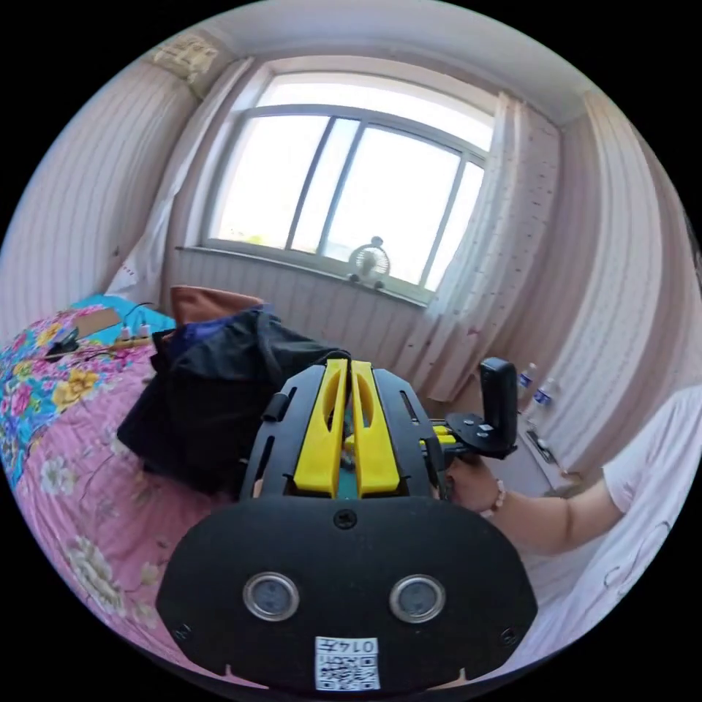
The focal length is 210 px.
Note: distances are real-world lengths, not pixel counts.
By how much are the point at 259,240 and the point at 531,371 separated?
2237 mm

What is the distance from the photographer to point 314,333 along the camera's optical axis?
1.570 meters

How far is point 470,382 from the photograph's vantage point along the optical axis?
144.6 cm

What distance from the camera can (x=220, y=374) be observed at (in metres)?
0.290

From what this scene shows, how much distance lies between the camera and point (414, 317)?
145.8 cm

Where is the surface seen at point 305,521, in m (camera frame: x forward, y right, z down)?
(0.044, -0.014, 0.044)

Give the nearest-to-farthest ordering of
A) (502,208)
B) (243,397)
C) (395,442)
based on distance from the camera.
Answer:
(395,442), (243,397), (502,208)

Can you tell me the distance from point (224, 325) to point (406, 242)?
1.472m

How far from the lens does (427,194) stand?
123.1 centimetres

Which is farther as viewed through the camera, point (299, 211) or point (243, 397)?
point (299, 211)

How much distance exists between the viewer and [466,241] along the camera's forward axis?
1.103 metres

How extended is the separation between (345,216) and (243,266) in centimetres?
88.3

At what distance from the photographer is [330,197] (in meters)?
1.324

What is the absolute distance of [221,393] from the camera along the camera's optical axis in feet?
0.960

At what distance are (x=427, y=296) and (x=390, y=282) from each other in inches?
12.24

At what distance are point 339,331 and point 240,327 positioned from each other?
3.880ft

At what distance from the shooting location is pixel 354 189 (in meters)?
1.284

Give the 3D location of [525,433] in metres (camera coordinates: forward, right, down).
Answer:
(0.840, 0.921, 0.421)

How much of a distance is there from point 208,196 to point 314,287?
1.426 meters

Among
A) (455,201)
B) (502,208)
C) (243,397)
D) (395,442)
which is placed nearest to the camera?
(395,442)

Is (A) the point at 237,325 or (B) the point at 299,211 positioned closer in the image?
(A) the point at 237,325

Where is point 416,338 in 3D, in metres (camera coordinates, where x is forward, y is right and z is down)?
(1.399, 0.425, -0.127)
